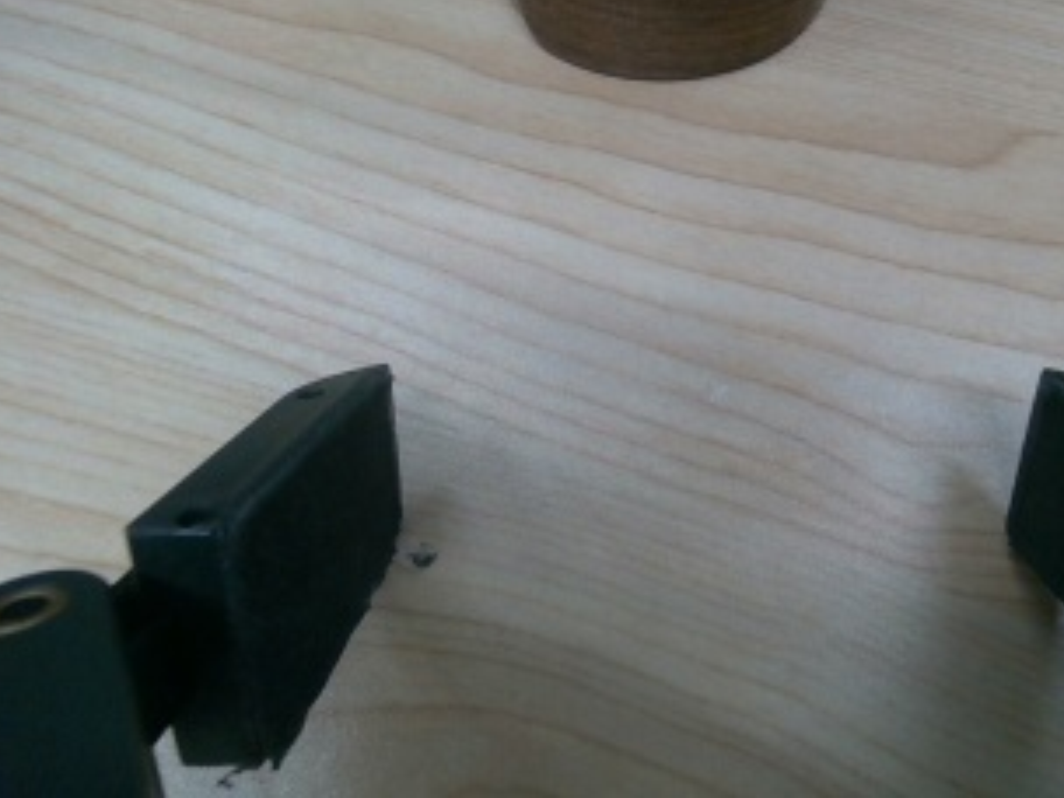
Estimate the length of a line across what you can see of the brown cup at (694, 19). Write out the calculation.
Physical size ≈ 5.2 cm
Endpoints: (526, 19), (810, 19)
Apparent size = 810 - 526 = 284 px
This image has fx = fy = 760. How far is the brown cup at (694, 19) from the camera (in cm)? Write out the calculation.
Depth = focal length * physical size / apparent size = 760 * 5.2 / 284 = 13.9 cm
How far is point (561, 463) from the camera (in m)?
0.105
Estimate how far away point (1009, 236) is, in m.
0.123
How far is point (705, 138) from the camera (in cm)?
13.3
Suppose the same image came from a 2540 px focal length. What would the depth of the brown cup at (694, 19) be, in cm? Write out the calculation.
Depth = focal length * physical size / apparent size = 2540 * 5.2 / 284 = 46.5 cm
